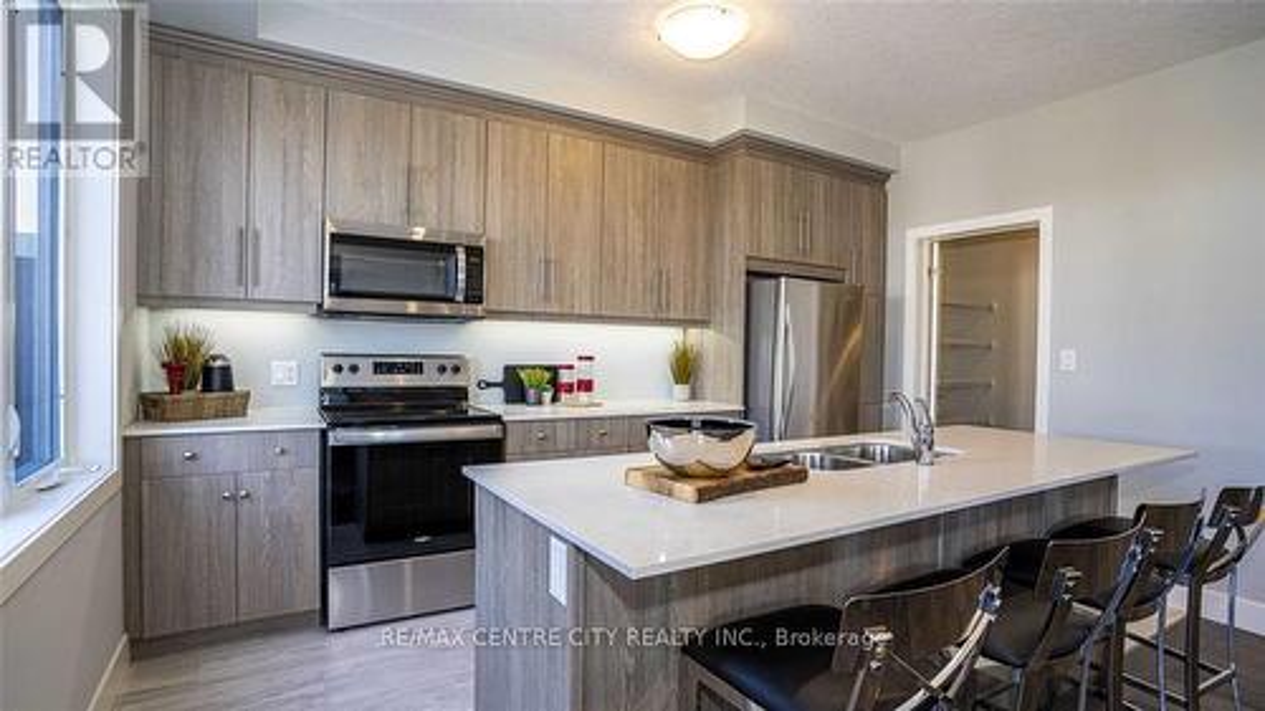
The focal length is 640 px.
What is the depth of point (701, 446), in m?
1.558
